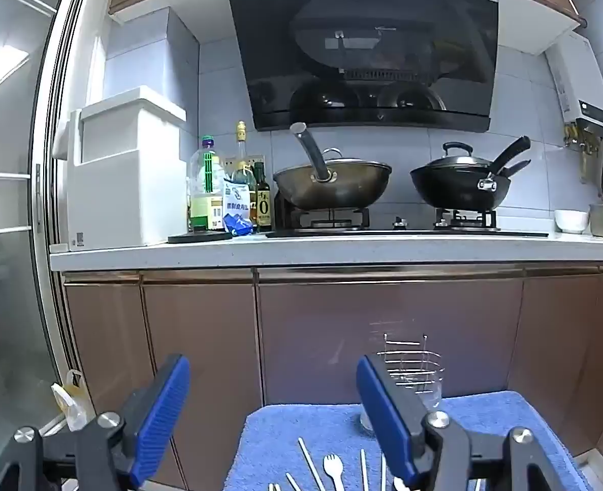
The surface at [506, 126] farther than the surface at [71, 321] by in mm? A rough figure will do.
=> 388 mm
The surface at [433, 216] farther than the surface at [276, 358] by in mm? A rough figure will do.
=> 497 mm
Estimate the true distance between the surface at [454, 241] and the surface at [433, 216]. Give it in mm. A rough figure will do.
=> 599 mm
